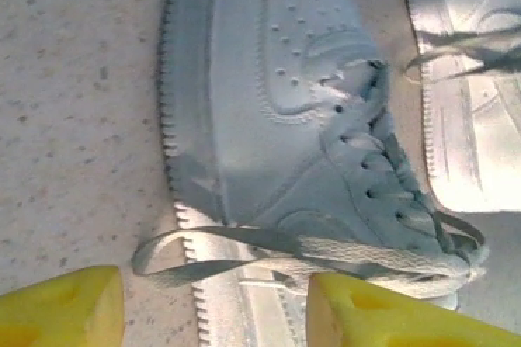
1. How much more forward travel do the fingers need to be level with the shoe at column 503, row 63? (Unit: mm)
287 millimeters
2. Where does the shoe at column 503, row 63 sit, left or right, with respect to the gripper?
right
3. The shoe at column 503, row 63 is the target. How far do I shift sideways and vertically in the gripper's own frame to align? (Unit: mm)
201 millimeters right / 78 millimeters down
